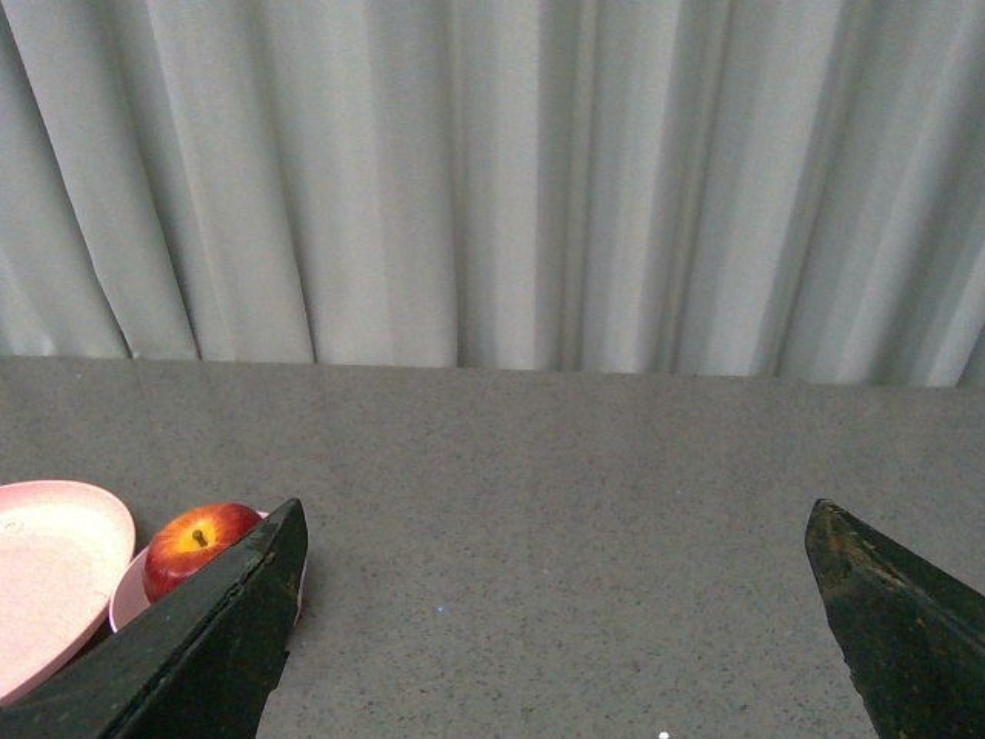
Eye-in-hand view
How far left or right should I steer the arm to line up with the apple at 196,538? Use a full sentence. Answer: The side offset from the fingertips to the apple at 196,538 works out to 185 millimeters to the left.
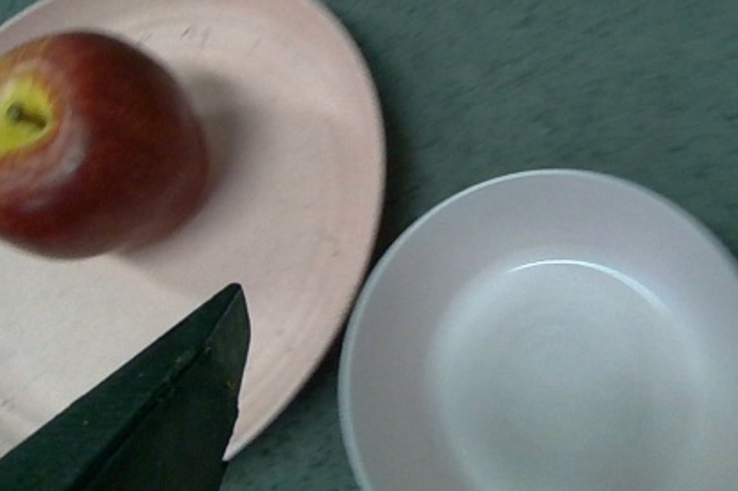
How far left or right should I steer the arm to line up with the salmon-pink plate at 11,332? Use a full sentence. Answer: The side offset from the fingertips to the salmon-pink plate at 11,332 works out to 189 millimeters to the left.
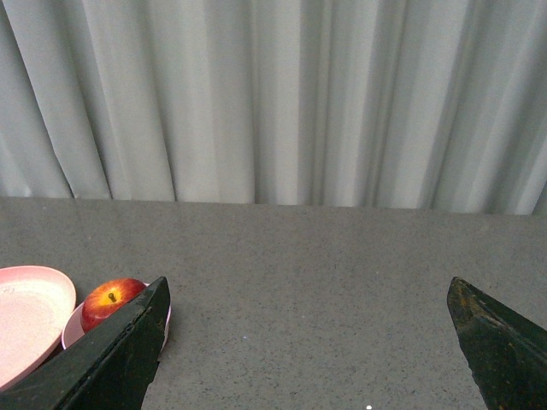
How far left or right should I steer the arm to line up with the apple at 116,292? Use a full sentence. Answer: The side offset from the fingertips to the apple at 116,292 works out to 179 millimeters to the left.
